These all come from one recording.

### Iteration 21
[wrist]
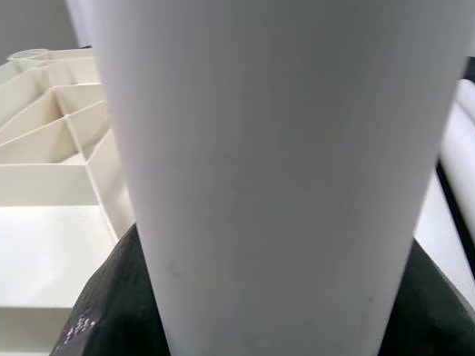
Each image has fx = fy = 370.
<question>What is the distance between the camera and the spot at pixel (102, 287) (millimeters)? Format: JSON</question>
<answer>{"result_mm": 60}</answer>

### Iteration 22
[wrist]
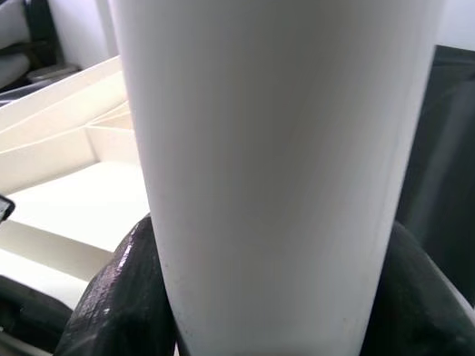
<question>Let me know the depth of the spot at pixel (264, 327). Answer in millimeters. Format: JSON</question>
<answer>{"result_mm": 55}</answer>
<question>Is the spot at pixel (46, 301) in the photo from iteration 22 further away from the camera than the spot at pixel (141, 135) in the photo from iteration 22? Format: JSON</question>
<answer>{"result": true}</answer>
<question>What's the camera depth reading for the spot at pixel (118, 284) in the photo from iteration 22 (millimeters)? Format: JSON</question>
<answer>{"result_mm": 59}</answer>
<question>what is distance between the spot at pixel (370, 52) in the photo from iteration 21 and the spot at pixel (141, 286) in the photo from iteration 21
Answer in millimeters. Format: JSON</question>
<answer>{"result_mm": 48}</answer>
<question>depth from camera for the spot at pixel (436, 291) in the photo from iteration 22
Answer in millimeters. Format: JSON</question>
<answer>{"result_mm": 59}</answer>
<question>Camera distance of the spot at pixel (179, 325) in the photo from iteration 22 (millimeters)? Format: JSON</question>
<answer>{"result_mm": 61}</answer>
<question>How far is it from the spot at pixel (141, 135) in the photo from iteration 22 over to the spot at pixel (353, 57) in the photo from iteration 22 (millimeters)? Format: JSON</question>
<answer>{"result_mm": 30}</answer>
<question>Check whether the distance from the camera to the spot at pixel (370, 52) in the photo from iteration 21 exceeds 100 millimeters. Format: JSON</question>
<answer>{"result": false}</answer>
